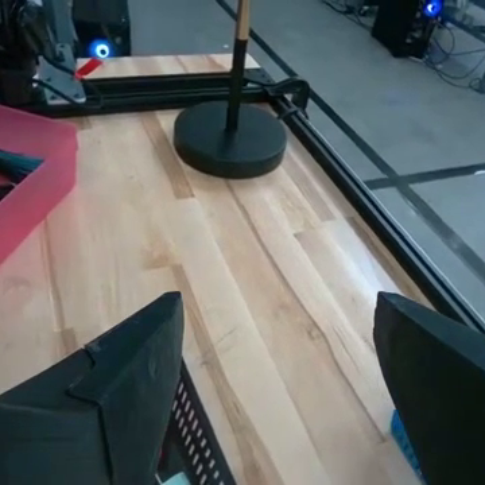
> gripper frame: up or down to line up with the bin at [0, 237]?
down
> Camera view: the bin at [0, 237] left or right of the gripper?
left
